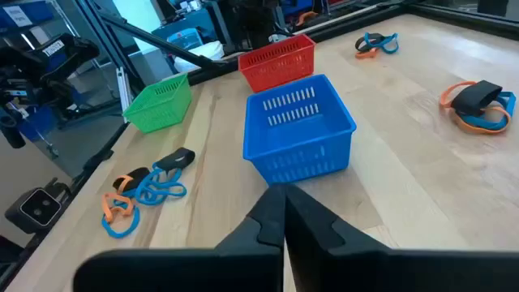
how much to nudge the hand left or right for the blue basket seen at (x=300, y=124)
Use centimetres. Right 4.7 centimetres
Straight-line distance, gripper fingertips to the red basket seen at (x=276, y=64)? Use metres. About 0.425 metres
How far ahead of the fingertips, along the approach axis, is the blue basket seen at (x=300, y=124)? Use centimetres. About 27.4 centimetres
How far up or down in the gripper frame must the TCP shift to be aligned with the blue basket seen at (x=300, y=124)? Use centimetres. Down 4.6 centimetres
